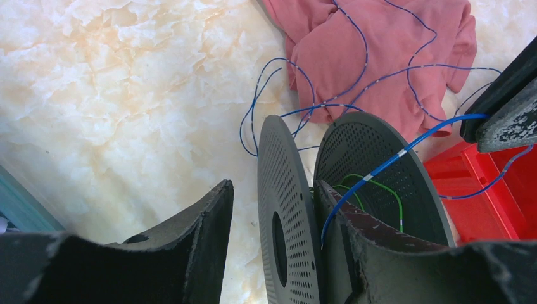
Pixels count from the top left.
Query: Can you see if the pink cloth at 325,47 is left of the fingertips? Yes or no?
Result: No.
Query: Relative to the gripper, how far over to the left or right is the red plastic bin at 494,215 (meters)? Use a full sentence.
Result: The sideways correction needed to align the end effector with the red plastic bin at 494,215 is 0.221 meters right.
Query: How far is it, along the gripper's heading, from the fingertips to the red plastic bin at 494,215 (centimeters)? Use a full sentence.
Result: The red plastic bin at 494,215 lies ahead of the gripper tips, along the gripper axis, by 4.5 centimeters.
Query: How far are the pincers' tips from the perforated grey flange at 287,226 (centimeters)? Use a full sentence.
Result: The separation between the fingertips and the perforated grey flange at 287,226 measures 2.8 centimeters.
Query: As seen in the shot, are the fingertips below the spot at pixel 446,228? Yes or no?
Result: No.
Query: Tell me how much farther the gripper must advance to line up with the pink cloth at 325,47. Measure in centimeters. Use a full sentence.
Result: The gripper's remaining advance to be level with the pink cloth at 325,47 is 19.0 centimeters.
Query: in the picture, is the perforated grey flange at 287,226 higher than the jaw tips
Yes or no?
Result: No.
